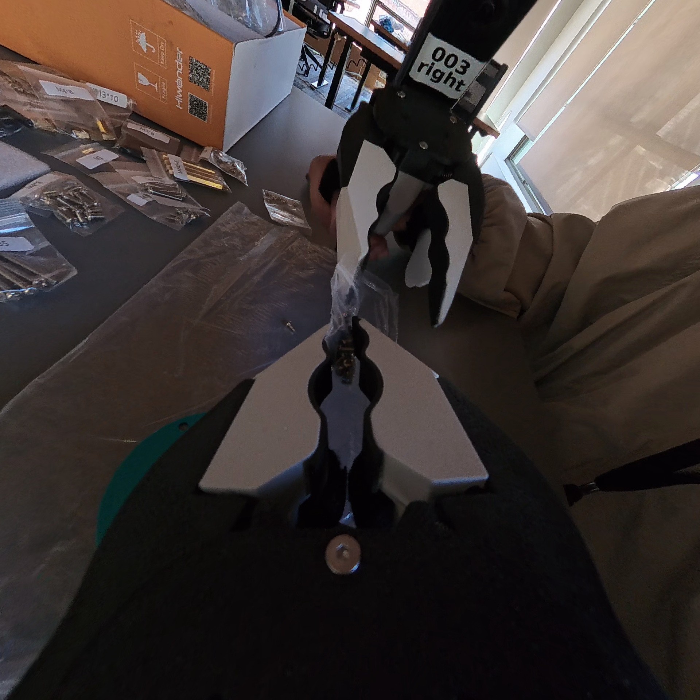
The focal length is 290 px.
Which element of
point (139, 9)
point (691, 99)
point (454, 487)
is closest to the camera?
point (454, 487)

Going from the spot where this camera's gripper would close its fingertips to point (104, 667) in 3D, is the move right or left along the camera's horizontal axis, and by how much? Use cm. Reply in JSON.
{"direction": "left", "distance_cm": 3.2}

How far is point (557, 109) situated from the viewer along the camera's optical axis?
329.6 centimetres

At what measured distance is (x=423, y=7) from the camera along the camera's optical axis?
13.042 ft

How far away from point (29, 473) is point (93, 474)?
0.76 inches

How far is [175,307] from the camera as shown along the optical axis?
0.177 m

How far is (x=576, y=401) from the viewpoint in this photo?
302 mm

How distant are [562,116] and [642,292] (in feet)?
14.205

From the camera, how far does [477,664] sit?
0.128 feet

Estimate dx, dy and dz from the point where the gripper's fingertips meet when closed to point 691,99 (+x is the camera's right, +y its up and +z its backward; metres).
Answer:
(2.324, 1.688, -1.845)

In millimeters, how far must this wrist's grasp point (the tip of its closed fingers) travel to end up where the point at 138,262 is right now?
142

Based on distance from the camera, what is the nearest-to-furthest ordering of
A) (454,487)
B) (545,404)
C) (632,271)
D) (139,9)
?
(454,487), (139,9), (632,271), (545,404)

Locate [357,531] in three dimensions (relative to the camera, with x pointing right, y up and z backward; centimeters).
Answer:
(0.1, -3.3, -5.3)

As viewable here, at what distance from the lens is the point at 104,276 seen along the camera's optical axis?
16.8 centimetres

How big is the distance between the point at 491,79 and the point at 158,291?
217.7cm

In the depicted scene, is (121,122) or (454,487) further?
(121,122)

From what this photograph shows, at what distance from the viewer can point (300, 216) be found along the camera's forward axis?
0.969 feet

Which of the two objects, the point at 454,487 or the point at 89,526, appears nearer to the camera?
the point at 454,487

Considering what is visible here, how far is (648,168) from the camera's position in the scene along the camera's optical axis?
6.955ft

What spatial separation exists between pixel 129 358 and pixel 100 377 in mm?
15

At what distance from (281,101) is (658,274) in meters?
0.538

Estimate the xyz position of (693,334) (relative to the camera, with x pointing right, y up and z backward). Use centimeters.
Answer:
(28.0, 1.2, -23.9)

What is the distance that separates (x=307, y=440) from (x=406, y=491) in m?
0.027

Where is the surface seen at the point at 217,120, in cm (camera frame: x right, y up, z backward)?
(-12.1, 20.9, -26.8)

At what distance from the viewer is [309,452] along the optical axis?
71 mm

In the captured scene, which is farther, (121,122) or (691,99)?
(691,99)

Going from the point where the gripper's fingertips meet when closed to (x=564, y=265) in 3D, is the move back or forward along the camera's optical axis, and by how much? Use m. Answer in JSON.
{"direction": "forward", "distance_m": 0.172}
